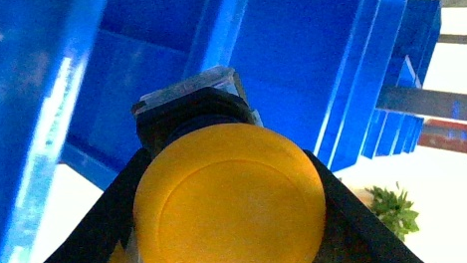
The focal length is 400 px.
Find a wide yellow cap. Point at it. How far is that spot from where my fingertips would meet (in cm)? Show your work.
Where the fingertips would meet: pixel (218, 158), depth ≈ 10.2 cm
Wide yellow cap: pixel (229, 208), depth ≈ 7.3 cm
Forward = object depth - fingertip depth = 7.3 - 10.2 = -2.9 cm
Right of the fingertips ≈ 0.0 cm
Down from the fingertips ≈ 0.3 cm
Total distance = √(forward² + right² + down²) = √((-2.9)² + 0.0² + 0.3²) = 2.9 cm
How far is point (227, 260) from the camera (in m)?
0.074
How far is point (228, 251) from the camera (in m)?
0.074
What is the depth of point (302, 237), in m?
0.074
